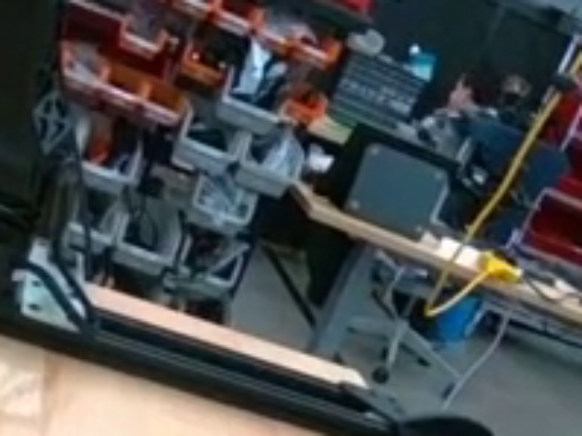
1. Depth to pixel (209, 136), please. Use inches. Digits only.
88.6
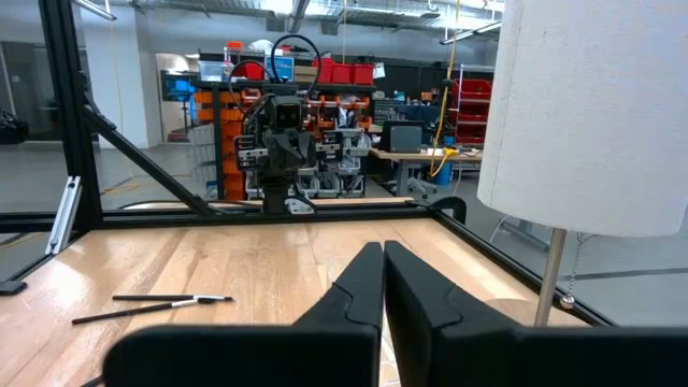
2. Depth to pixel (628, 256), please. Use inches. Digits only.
103.6
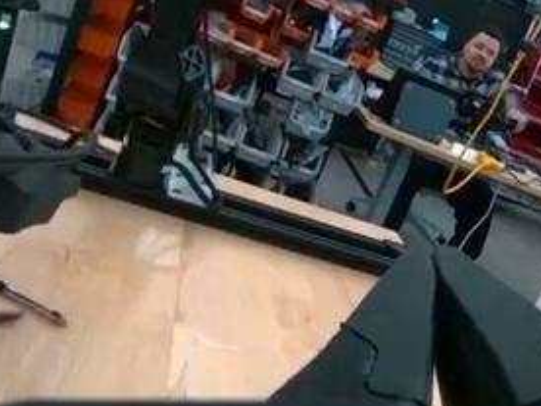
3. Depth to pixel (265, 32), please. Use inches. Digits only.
86.7
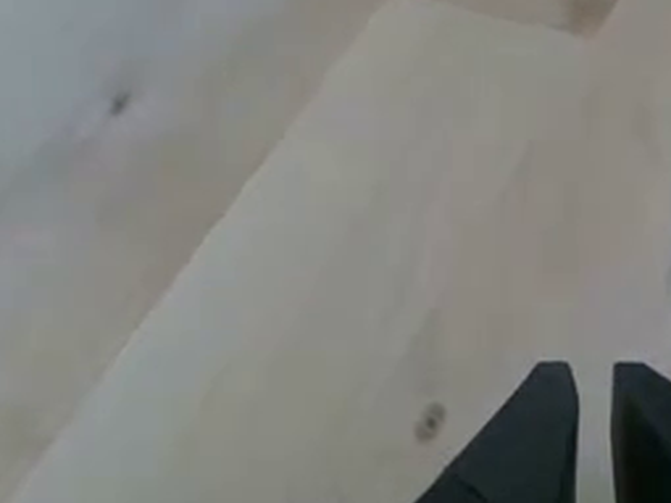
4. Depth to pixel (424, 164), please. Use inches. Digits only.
6.5
